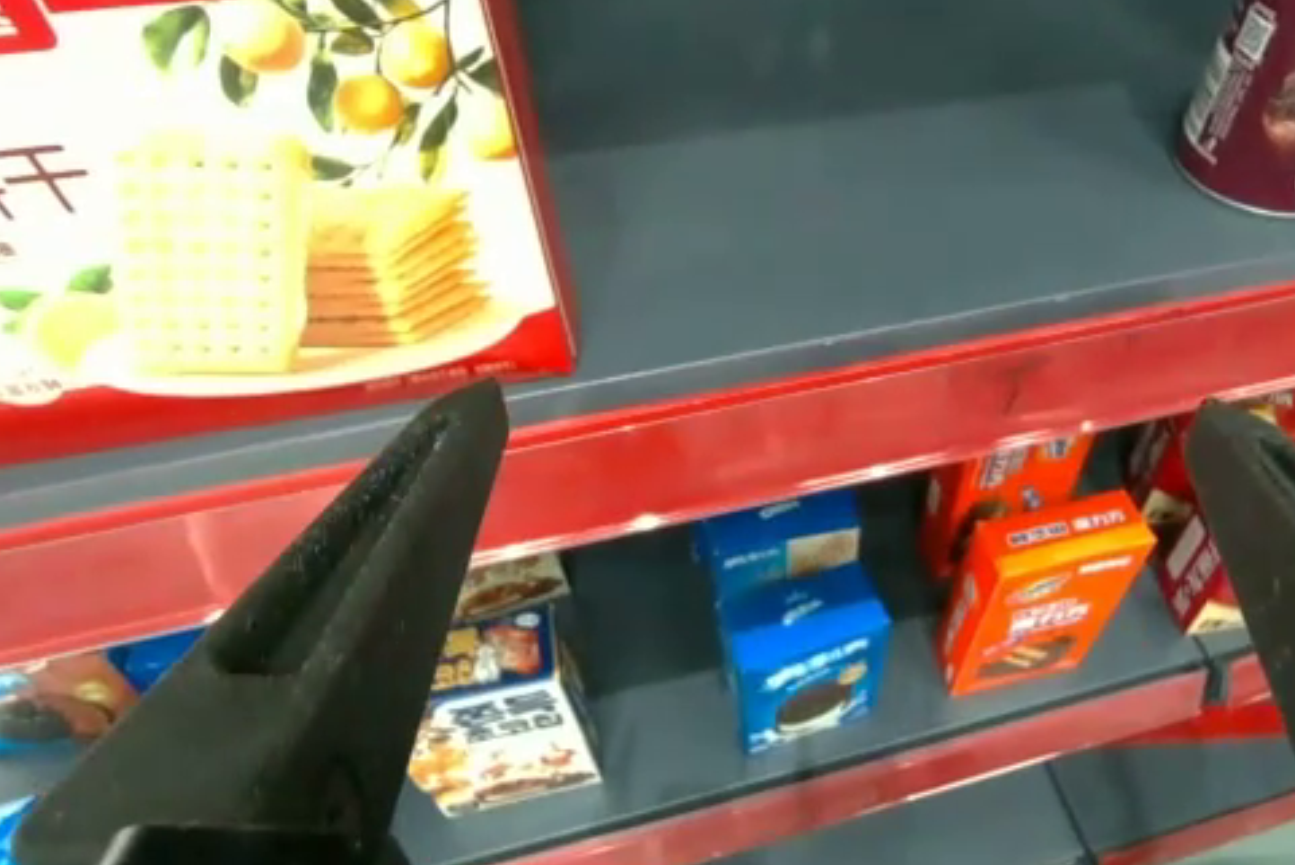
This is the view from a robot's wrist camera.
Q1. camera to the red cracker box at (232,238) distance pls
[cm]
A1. It's about 21.3 cm away.

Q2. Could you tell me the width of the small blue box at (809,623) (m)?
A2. That'd be about 0.098 m.

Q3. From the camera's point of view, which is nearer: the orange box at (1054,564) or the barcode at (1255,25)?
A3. The barcode is in front.

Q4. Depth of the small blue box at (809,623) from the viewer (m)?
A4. It's about 0.531 m away.

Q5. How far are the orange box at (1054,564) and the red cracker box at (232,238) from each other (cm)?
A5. Roughly 44.1 cm in a straight line.

